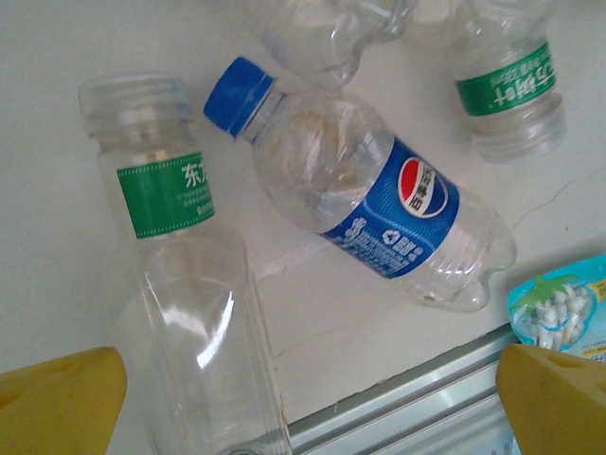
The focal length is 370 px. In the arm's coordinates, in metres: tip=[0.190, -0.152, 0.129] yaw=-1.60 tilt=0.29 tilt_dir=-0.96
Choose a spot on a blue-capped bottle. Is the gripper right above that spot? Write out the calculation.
Blue-capped bottle: at (333, 168)
Going straight down, the gripper lands at: (259, 235)
Error right in the picture ≈ 0.026 m
Error up in the picture ≈ 0.042 m
Picture right, in the arm's axes = (cos(yaw), sin(yaw)) = (cos(-1.60), sin(-1.60)) = (-0.029, -1.000)
Picture up, in the arm's axes = (-sin(yaw), cos(yaw)) = (1.000, -0.029)
Move = error right × picture right + error up × picture up = 0.026 × (-0.029, -1.000) + 0.042 × (1.000, -0.029) = (0.041, -0.027) m
New position = tip + move = (0.190, -0.152) + (0.041, -0.027) = (0.231, -0.179) m
Length of the move = √(0.041² + (-0.027)²) = 0.049 m
Lined up (within 0.02 m)? 0.049 ≥ 0.02, so no
